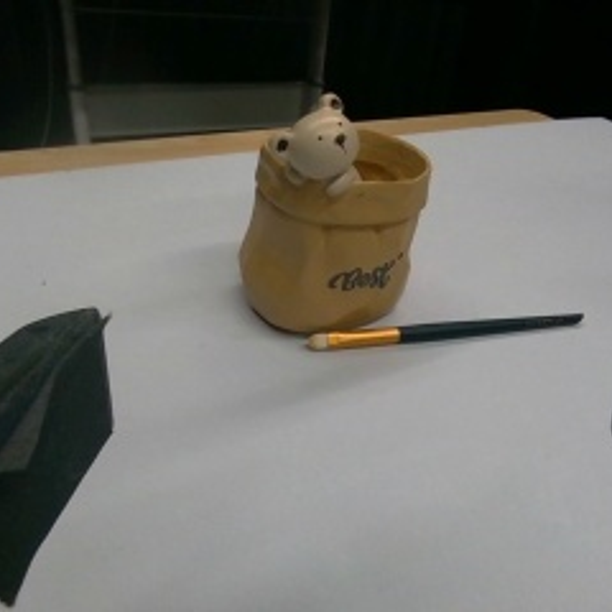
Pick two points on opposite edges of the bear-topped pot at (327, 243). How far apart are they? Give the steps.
Actual span ≈ 7.3 cm
Edges: (252, 215), (410, 247)
Span in pixels = √((410 − 252)² + (247 − 215)²) = 161 px
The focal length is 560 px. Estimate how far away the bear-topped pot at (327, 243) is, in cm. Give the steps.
Distance = focal length × actual span / span in pixels = 560 × 7.3 / 161 = 25.4 cm
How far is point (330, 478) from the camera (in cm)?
19.7
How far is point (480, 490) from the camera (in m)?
0.199
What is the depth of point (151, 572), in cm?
16.3
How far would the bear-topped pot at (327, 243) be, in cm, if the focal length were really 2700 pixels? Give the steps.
Distance = focal length × actual span / span in pixels = 2700 × 7.3 / 161 = 122.4 cm
